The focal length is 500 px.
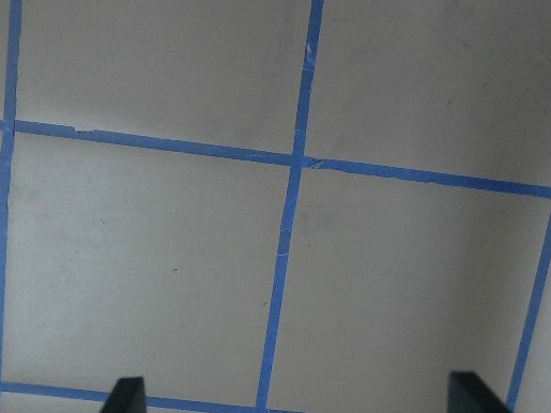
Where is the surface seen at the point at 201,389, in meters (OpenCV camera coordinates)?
(-0.070, 0.174, 0.470)

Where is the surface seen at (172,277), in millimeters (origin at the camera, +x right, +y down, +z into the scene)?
(-94, 65, 450)

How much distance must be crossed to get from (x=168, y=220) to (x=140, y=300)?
0.08 m

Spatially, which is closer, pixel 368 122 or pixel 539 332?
pixel 368 122

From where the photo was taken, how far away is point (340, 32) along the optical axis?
425mm

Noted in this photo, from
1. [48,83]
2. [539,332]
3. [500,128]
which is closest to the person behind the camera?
[48,83]

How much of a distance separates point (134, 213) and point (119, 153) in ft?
0.18

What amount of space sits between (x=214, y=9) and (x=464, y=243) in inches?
11.96

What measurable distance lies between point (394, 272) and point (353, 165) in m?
0.11

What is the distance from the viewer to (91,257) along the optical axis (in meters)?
0.44

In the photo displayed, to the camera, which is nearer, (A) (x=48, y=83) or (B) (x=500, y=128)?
(A) (x=48, y=83)

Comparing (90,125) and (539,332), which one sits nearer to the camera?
(90,125)

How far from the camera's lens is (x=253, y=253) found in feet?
1.48

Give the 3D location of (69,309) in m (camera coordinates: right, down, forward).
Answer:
(-0.189, 0.095, 0.449)

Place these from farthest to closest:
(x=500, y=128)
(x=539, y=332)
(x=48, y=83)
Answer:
1. (x=539, y=332)
2. (x=500, y=128)
3. (x=48, y=83)

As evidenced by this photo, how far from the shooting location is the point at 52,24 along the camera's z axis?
0.41 m

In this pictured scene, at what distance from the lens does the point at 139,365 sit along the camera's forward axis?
462 millimetres

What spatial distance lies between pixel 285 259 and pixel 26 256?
0.23 m

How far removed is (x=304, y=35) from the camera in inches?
16.66

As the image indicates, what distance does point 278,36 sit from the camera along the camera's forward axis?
0.42 meters

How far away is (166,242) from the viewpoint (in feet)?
1.46

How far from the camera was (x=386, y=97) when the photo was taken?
43.7cm

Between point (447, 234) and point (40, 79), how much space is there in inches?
15.09
